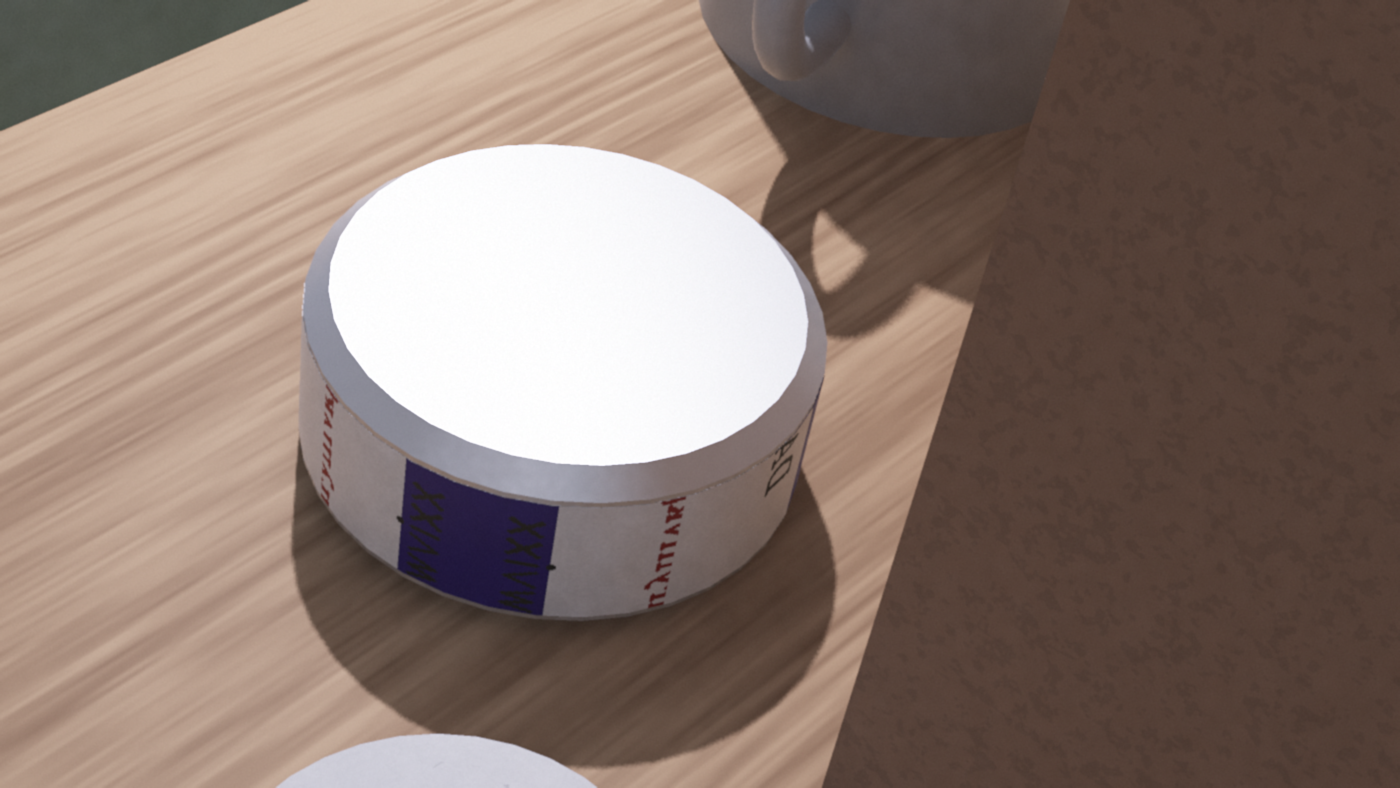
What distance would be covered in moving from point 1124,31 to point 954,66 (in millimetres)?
235

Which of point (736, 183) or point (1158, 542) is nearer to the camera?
point (1158, 542)

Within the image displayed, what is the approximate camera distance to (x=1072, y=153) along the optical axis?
0.723ft

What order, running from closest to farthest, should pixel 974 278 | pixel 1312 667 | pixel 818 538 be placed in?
pixel 1312 667
pixel 818 538
pixel 974 278

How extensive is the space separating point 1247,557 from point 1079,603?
0.025m

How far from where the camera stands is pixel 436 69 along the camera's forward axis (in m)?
0.446

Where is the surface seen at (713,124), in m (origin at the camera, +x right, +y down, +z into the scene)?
(0.003, -0.055, 0.447)

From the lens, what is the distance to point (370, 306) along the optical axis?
0.339 m

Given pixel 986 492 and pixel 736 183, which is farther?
pixel 736 183

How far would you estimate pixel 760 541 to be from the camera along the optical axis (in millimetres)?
354

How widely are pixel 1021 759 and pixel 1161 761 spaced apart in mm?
21

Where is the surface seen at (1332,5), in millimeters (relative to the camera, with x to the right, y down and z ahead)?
(57, -35, 194)

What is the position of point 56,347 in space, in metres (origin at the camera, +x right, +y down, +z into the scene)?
(-0.110, -0.008, 0.372)

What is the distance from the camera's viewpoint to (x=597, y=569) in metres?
0.332

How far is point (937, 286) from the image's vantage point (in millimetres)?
419

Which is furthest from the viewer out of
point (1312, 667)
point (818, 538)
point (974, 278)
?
point (974, 278)

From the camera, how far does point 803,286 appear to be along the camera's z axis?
360 millimetres

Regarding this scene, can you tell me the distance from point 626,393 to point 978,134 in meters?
0.152

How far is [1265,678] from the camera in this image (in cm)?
23.8

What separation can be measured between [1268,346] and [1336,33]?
0.035 m

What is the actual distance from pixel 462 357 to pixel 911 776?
0.321 ft

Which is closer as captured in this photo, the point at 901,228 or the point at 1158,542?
the point at 1158,542

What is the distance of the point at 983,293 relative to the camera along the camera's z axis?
0.778 feet
